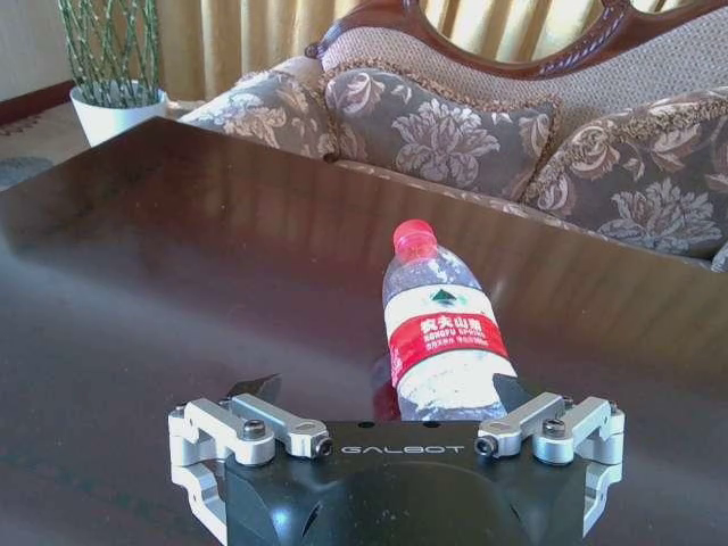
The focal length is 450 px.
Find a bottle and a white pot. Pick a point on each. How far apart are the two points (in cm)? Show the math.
Bottle: pixel (444, 334), depth ≈ 24.3 cm
White pot: pixel (102, 124), depth ≈ 163.7 cm
Difference in the image plane ≈ 117.5 cm
Depth difference = 163.7 − 24.3 = 139.4 cm
Total distance = √(difference in the image plane² + depth difference²) = √(117.5² + 139.4²) = 182.3 cm
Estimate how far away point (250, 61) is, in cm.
216.9
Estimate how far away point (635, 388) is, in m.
0.313
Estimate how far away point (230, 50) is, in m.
2.169
